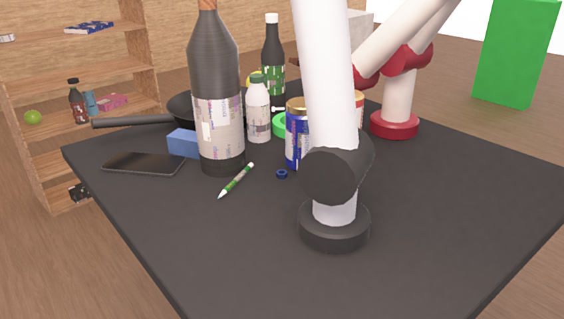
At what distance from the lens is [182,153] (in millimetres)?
827

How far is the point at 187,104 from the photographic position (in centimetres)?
103.7

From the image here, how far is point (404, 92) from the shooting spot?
2.763ft

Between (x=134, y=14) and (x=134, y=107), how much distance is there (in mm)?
454

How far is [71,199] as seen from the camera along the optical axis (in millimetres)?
2047

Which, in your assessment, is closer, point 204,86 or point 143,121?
point 204,86

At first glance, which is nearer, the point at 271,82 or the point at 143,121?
the point at 143,121

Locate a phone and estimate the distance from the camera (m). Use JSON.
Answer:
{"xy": [144, 164], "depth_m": 0.786}

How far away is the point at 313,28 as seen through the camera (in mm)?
451

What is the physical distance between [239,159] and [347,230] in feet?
0.91

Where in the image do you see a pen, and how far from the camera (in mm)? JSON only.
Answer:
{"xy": [236, 179], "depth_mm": 732}

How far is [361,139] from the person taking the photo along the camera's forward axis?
548mm

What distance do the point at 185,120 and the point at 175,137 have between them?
0.08 metres

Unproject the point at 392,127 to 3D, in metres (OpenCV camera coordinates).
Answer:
(0.236, -0.069, 0.862)

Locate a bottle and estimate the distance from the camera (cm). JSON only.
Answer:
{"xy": [273, 62], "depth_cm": 97.8}

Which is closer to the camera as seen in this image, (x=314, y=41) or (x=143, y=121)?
(x=314, y=41)

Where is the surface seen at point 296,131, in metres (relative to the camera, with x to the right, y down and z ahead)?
(0.027, -0.051, 0.721)

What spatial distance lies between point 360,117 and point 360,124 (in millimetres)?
16

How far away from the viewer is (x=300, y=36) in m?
0.47

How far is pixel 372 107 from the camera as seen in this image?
104.5 centimetres
